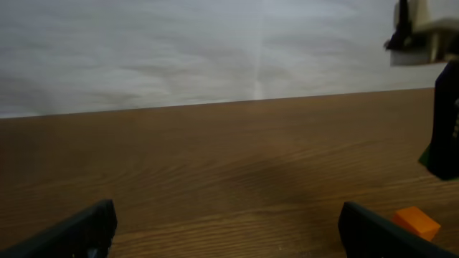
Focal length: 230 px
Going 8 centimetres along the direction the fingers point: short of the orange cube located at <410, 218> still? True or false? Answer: True.
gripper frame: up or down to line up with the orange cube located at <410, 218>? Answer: Down.
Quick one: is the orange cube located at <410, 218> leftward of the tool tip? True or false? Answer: False.
